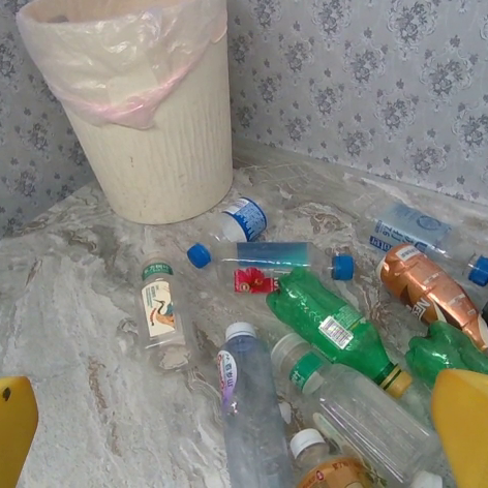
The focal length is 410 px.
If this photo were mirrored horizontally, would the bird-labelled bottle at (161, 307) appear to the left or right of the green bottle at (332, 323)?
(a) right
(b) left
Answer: (a)
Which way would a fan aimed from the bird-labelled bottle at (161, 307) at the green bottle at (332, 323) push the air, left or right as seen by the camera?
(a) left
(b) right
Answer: (b)
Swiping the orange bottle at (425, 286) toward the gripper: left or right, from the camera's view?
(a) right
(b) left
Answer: (b)
